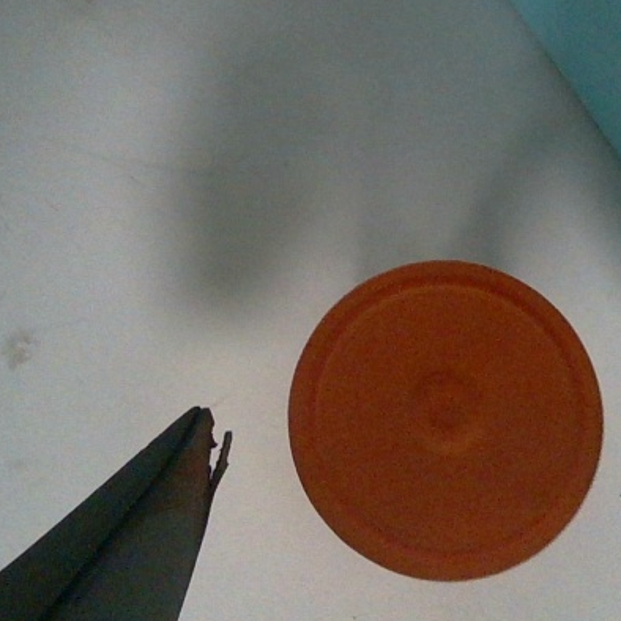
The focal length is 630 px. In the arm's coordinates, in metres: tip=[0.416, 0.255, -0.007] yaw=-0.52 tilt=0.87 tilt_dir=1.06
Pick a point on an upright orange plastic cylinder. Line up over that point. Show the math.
Upright orange plastic cylinder: at (446, 420)
Going straight down, the gripper lands at: (441, 413)
Error right in the image ≈ 0.000 m
Error up in the image ≈ -0.001 m
Image right, in the arm's axes = (cos(yaw), sin(yaw)) = (cos(-0.52), sin(-0.52)) = (0.868, -0.497)
Image up, in the arm's axes = (-sin(yaw), cos(yaw)) = (0.497, 0.868)
Move = error right * image right + error up * image up = 0.000 * (0.868, -0.497) + (-0.001) * (0.497, 0.868) = (0.000, -0.001) m
Goal = tip + move = (0.416, 0.255) + (0.000, -0.001) = (0.416, 0.254) m
Distance to move = sqrt(0.000^2 + (-0.001)^2) = 0.001 m
Lined up before moving (within 0.02 m)? 0.001 < 0.02, so yes
